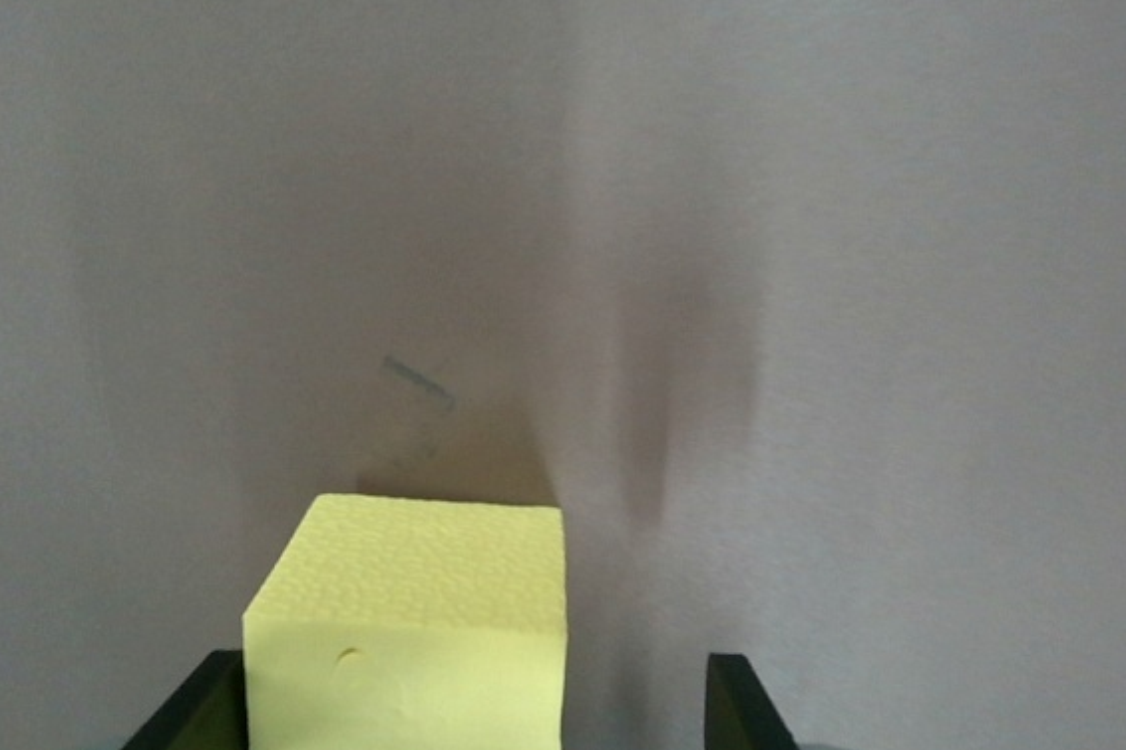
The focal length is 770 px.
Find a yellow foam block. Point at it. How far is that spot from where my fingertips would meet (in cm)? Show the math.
Where the fingertips would meet: at (479, 698), depth: about 16.4 cm
Yellow foam block: at (404, 631), depth: about 13.3 cm
Forward = object depth - fingertip depth = 13.3 - 16.4 = -3.1 cm
Right of the fingertips: about -1.1 cm
Down from the fingertips: about -2.3 cm
Straight-line distance = sqrt(forward^2 + right^2 + down^2) = sqrt((-3.1)^2 + (-1.1)^2 + (-2.3)^2) = 4.0 cm
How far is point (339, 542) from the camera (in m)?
0.16
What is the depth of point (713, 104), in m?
0.17
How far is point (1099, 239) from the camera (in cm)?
16.7
